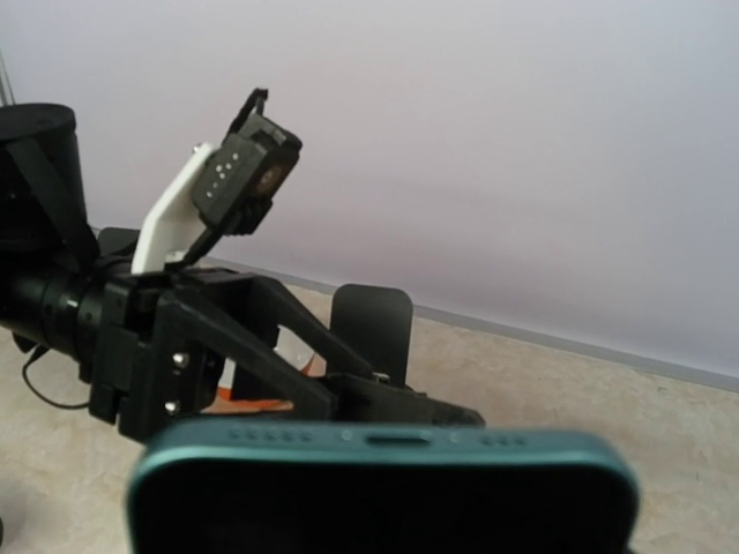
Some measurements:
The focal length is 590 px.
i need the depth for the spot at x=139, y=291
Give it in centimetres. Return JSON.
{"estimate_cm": 23.5}
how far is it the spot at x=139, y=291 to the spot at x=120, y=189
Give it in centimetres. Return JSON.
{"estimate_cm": 63.8}
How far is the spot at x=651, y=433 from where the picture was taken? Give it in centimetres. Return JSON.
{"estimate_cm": 49.8}
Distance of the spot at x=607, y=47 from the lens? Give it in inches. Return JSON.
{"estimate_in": 18.2}
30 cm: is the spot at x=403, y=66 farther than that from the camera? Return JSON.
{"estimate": true}
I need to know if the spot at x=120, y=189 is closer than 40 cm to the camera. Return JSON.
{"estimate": false}
